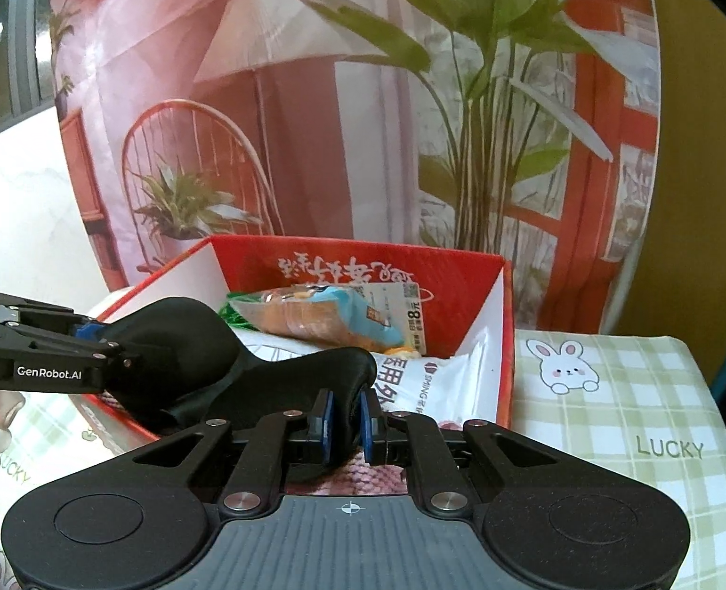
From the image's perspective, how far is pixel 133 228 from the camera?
2.320 feet

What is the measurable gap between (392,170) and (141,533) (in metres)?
0.479

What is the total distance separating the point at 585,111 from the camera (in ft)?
1.043

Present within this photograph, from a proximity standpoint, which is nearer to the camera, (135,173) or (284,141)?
(284,141)

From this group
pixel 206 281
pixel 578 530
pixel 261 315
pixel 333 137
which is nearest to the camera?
pixel 578 530

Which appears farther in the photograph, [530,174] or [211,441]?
[530,174]

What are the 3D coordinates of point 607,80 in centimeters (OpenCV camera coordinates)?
(29.1, -25.8, 28.0)

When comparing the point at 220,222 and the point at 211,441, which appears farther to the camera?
the point at 220,222

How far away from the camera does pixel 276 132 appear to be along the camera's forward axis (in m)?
0.460

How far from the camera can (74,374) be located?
12.8cm

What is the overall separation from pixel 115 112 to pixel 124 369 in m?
0.724

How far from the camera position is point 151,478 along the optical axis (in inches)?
2.11

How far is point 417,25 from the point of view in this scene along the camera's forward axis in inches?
13.11

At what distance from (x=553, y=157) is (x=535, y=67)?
0.117 metres

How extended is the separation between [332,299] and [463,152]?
0.949 feet

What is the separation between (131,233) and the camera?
721mm

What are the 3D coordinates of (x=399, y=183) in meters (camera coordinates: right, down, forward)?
(0.051, -0.155, 0.472)

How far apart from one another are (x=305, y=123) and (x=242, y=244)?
0.667 feet

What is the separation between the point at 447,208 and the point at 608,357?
0.296 meters

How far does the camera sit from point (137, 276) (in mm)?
804

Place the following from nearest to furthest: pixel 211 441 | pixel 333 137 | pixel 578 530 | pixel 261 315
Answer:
1. pixel 578 530
2. pixel 211 441
3. pixel 261 315
4. pixel 333 137

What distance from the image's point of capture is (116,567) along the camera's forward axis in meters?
0.029

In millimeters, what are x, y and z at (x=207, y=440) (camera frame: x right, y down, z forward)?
(-37, 35, 74)
